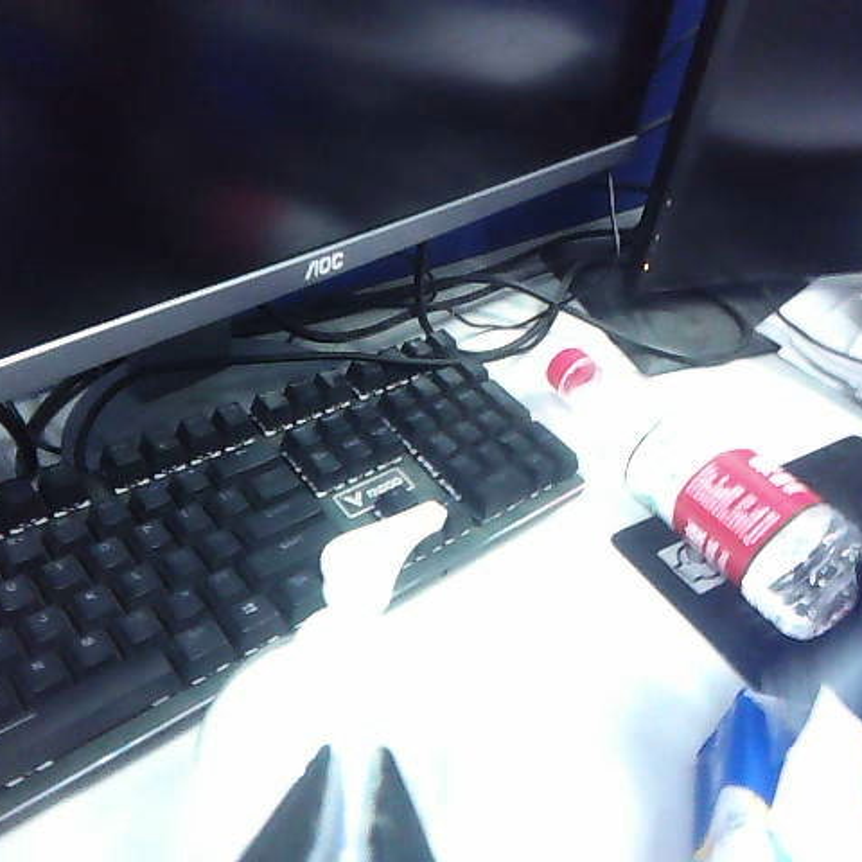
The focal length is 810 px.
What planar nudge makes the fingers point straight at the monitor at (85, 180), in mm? For the TCP to aim directly at the monitor at (85, 180), the required in-plane correction is 109 mm left and 21 mm up.
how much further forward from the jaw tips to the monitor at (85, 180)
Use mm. For the fingertips to be even with the monitor at (85, 180), the arm must advance 214 mm.
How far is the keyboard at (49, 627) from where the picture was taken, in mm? From the viewpoint of this photo, the keyboard is 323 mm away.
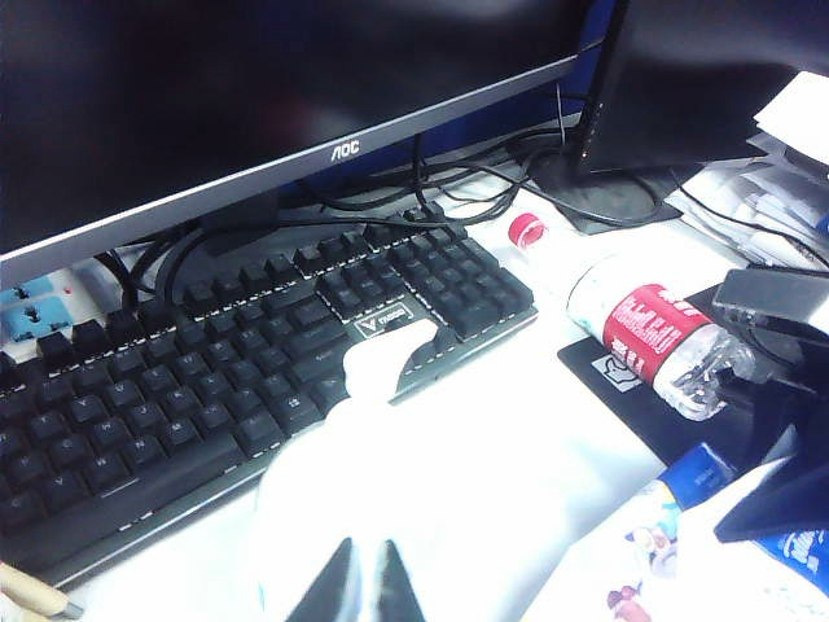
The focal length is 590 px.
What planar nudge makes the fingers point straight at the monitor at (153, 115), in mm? For the TCP to aim directly at the monitor at (153, 115), the required in-plane correction is 115 mm left and 28 mm up.
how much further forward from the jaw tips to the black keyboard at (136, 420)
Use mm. For the fingertips to be even with the black keyboard, the arm must advance 184 mm.
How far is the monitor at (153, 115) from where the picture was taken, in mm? From the viewpoint of this photo, the monitor at (153, 115) is 266 mm away.
